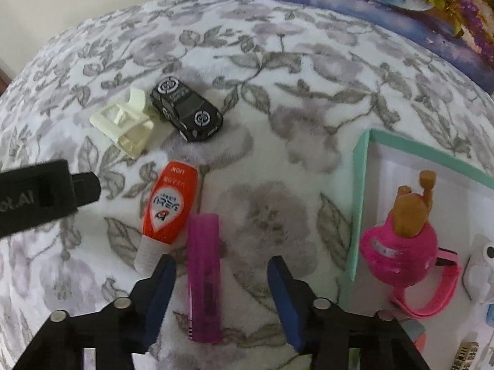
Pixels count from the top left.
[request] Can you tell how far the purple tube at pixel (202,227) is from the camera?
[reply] 13.7 centimeters
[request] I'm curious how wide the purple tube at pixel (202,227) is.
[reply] 1.9 centimeters
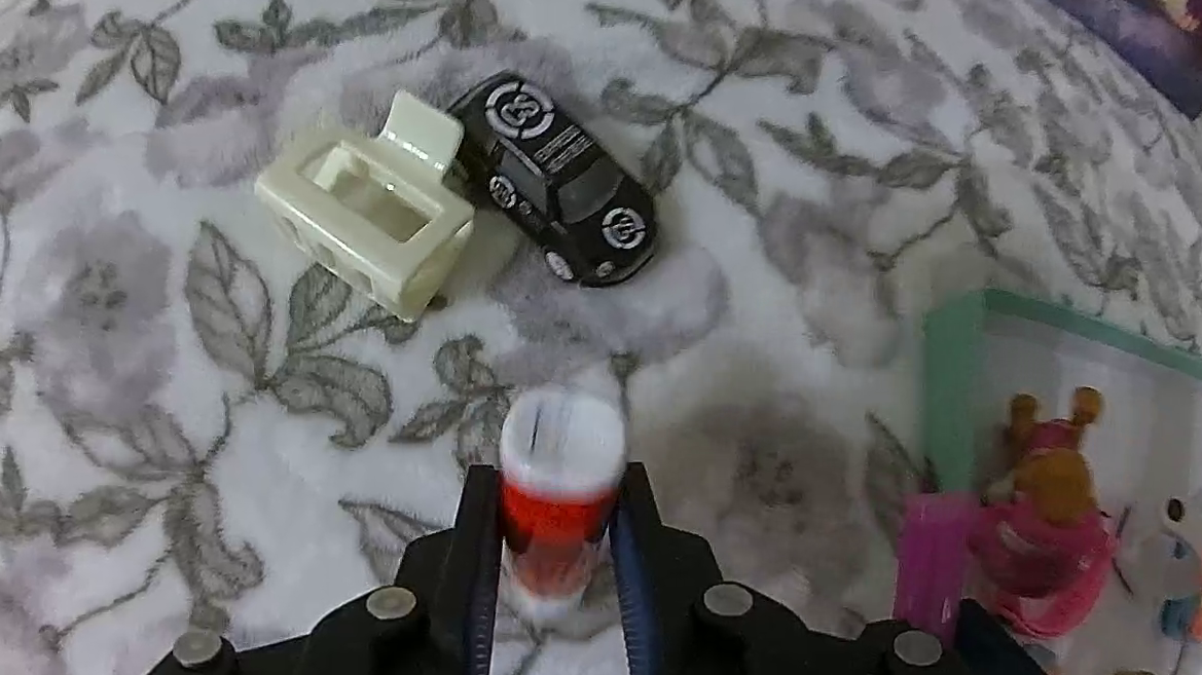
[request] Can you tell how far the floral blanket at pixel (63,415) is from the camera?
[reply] 15.1 centimeters
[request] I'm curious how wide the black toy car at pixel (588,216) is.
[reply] 3.2 centimeters
